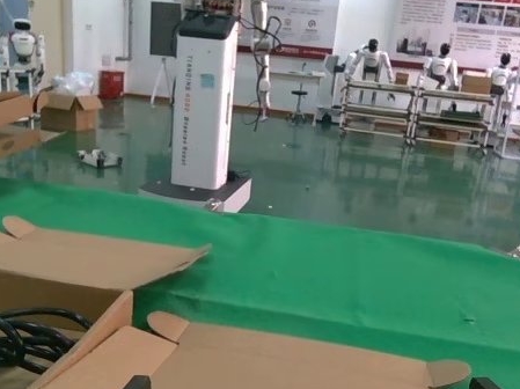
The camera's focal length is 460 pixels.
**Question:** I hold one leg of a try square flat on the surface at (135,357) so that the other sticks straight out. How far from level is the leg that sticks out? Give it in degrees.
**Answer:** 64

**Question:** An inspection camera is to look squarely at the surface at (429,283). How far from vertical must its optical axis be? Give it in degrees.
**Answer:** 0

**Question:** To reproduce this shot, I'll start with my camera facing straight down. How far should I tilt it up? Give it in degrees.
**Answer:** 72

